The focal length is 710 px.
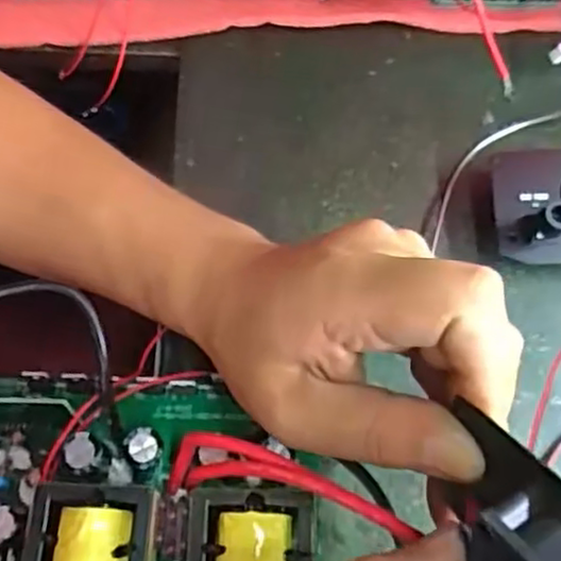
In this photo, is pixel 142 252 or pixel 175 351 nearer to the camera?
pixel 142 252

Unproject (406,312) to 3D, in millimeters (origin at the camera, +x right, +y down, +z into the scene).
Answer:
(34, 8, 199)

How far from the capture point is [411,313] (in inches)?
7.83

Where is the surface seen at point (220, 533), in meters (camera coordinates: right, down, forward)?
(-0.022, 0.091, 0.270)

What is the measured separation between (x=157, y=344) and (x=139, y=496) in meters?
0.07

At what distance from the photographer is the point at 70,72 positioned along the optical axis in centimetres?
40.5

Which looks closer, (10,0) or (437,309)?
(437,309)

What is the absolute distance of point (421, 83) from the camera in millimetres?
396

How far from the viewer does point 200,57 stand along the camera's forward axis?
385 millimetres

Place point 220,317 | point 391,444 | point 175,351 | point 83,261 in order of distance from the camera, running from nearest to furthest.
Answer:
point 391,444
point 220,317
point 83,261
point 175,351

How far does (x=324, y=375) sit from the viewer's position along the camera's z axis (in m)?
0.24

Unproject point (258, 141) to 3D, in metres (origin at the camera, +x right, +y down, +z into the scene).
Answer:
(-0.012, -0.074, 0.373)

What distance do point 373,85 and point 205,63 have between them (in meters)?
0.09

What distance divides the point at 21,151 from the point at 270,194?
124mm

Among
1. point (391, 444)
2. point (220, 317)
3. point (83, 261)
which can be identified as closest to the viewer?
point (391, 444)

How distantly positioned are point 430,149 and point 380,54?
0.07 m

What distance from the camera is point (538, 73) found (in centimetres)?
39.6

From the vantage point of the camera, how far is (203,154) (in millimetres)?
364

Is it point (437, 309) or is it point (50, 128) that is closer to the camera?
point (437, 309)

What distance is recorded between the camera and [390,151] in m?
0.38

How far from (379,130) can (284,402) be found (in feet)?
0.63

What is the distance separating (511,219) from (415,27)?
5.25 inches

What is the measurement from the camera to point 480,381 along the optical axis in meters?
0.20
